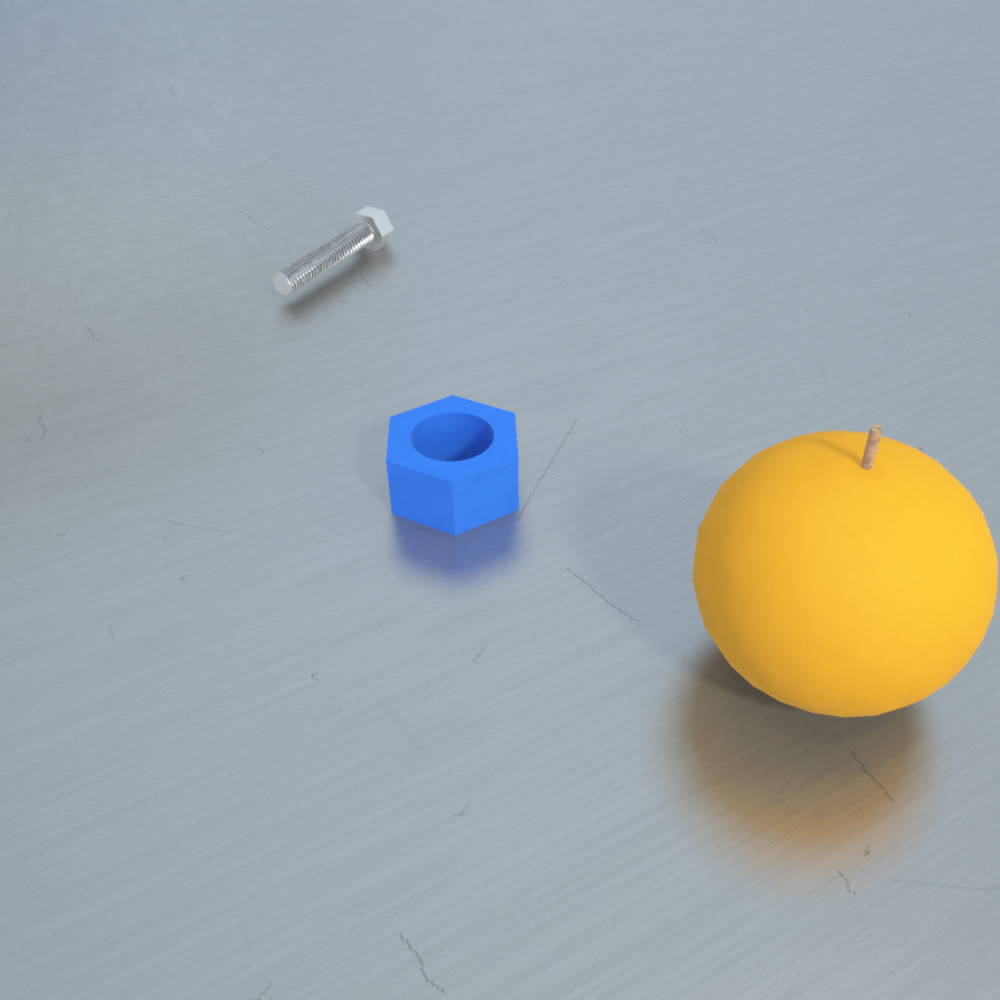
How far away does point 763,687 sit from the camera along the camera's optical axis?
23.5cm

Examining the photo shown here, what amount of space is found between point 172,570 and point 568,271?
21.8 centimetres

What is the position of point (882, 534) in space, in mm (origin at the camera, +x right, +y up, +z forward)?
(79, -7, 211)

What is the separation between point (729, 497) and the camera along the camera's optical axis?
234mm

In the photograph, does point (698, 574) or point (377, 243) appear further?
point (377, 243)

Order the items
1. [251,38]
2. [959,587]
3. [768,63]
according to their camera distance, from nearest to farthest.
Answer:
[959,587], [768,63], [251,38]

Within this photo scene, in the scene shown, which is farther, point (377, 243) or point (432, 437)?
point (377, 243)

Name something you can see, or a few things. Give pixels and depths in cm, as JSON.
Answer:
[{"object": "nut", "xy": [454, 484], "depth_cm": 29.0}]

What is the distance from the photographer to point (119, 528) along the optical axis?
1.008 feet

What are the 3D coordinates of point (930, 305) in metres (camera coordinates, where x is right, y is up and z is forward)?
(0.170, 0.077, 0.403)

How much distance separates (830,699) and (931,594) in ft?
0.106

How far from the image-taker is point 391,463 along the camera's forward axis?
0.973 feet

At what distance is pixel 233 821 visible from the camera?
9.01 inches

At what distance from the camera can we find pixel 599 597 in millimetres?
281

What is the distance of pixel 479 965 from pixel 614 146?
0.442 metres

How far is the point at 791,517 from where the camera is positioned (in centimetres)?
21.8

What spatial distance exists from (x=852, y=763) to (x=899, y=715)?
0.067 feet

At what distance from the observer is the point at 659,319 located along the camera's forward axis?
39.8cm
